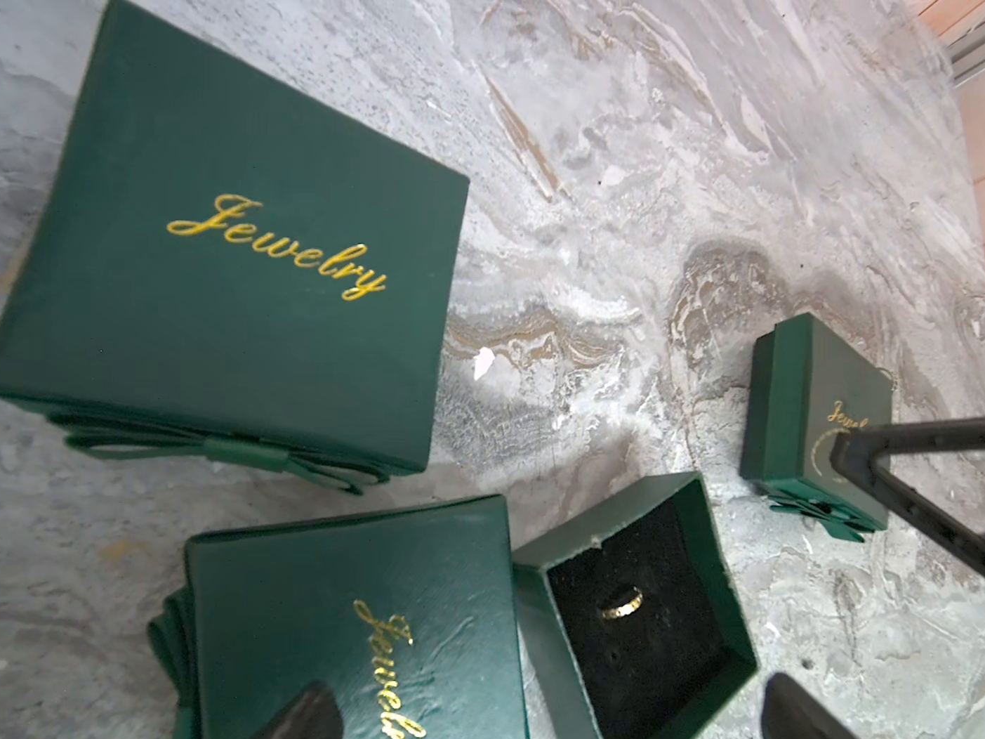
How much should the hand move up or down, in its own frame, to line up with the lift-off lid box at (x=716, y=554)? It's 3.8cm down.
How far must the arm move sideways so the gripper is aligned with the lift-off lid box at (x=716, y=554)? About 6.6cm right.
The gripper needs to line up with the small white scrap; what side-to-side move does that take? About 2.5cm left, I think.
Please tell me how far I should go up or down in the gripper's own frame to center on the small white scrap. Target offset 3.0cm up.
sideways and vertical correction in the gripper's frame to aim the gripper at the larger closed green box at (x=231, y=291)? Go 7.1cm left and 6.7cm up.
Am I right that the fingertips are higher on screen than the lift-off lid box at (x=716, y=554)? No.
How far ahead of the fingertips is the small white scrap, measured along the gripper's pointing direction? 10.6cm or so.
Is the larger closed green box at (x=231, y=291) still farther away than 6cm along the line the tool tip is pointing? No
